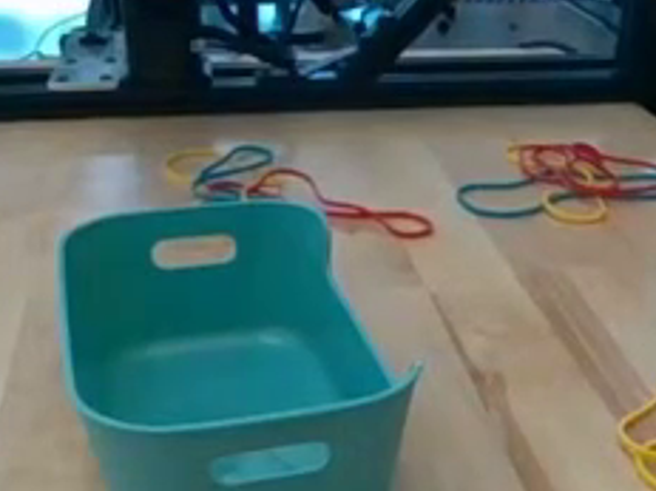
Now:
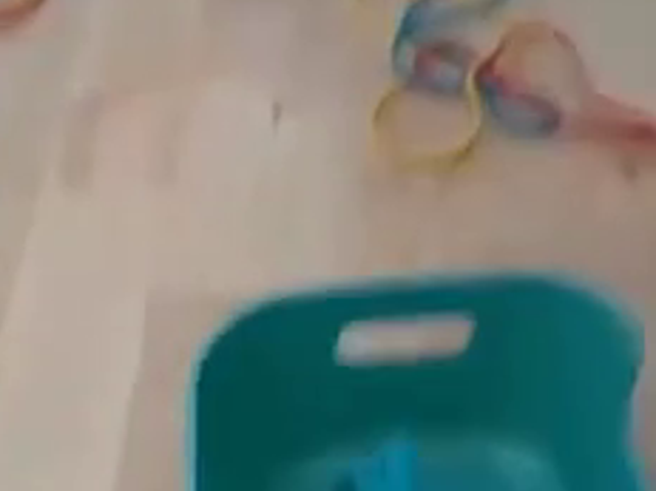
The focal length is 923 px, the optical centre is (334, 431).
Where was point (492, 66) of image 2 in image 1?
[257, 189]
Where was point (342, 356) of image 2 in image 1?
[155, 261]
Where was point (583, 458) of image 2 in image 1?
[312, 315]
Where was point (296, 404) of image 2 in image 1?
[127, 299]
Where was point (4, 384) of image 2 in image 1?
out of view
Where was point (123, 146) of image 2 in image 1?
[6, 238]
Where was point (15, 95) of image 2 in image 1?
out of view
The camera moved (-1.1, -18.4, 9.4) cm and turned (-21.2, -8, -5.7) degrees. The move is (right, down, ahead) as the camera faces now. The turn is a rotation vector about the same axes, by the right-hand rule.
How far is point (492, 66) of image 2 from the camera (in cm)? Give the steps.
In image 1: (257, 189)
Lens distortion: small
Without the rotation = (257, 189) rotated by (21.2, 8, 5.7) degrees = (434, -238)
Parallax in y = -238 - 66 = -304 px
Pixels from centre = -238 - 431 = -669 px
Depth = (focal length × move down - pixels from centre × move ahead) / parallax = (923 × (-18.4) - (-669) × 9.4) / (-304) = (-16983.2 - (-6288.6)) / (-304) = -10694.6 / (-304) = 35.2 cm
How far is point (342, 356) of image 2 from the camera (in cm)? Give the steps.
In image 1: (155, 261)
Lens distortion: small
Without the rotation = (155, 261) rotated by (21.2, 8, 5.7) degrees = (309, -145)
Parallax in y = -145 - 356 = -501 px
Pixels from centre = -145 - 431 = -576 px
Depth = (focal length × move down - pixels from centre × move ahead) / parallax = (923 × (-18.4) - (-576) × 9.4) / (-501) = (-16983.2 - (-5414.4)) / (-501) = -11568.8 / (-501) = 23.1 cm
